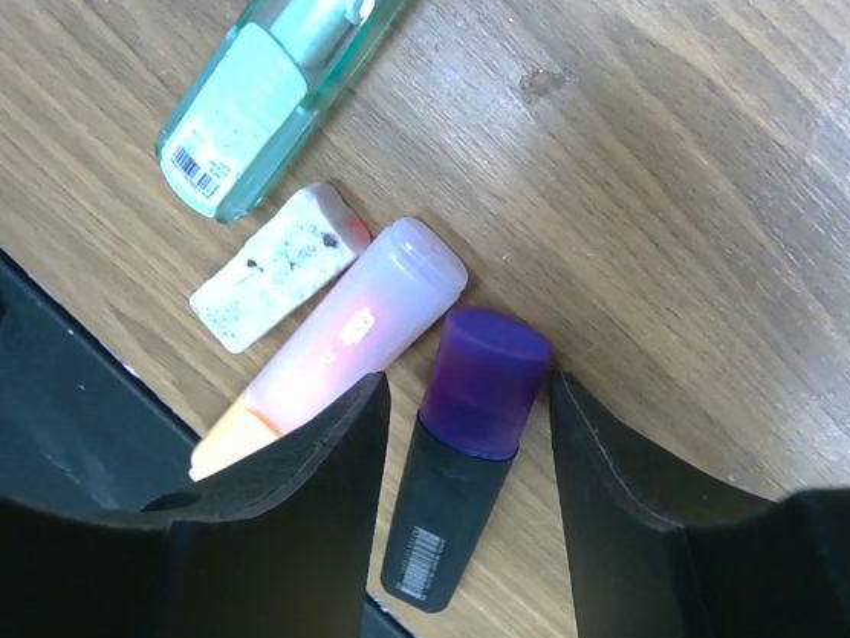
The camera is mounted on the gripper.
To grasp the purple marker, what opening width is needed?
[A] 4.5 cm
[B] 2.6 cm
Answer: [B]
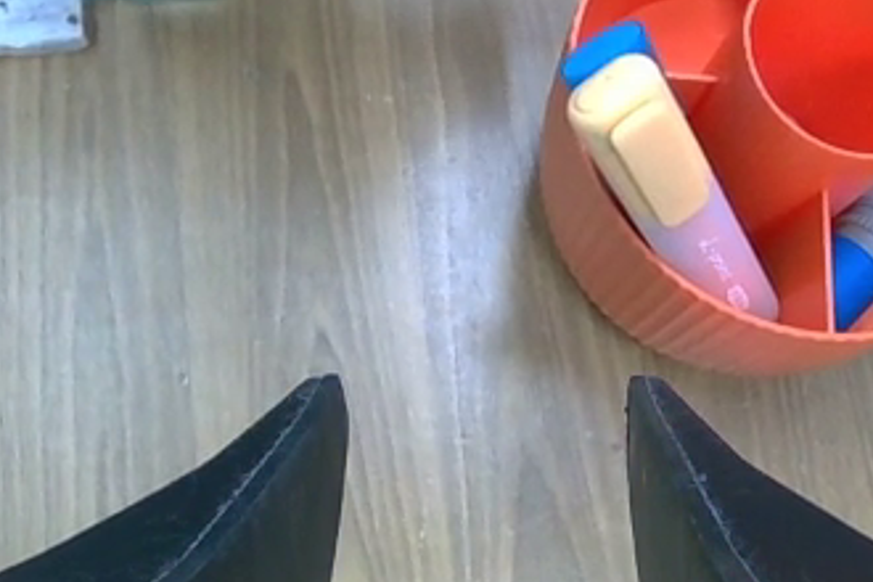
To grasp the marker @ (628,115), what opening width is needed?
Answer: 2.2 cm
